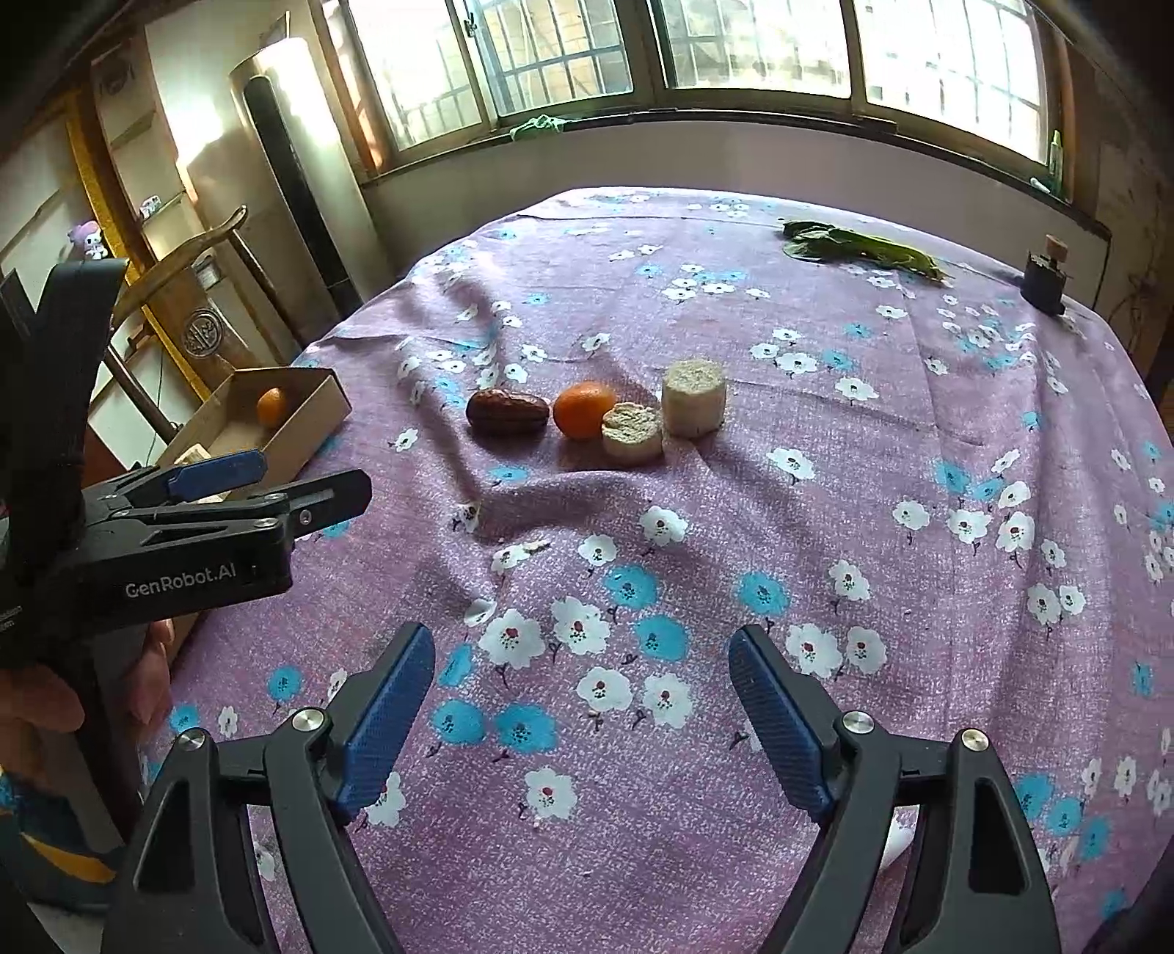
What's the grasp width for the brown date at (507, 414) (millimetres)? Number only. 26
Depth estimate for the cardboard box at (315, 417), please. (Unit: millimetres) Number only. 288
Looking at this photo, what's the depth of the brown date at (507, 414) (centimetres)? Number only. 25.1
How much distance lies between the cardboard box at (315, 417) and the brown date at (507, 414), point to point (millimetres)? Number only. 160
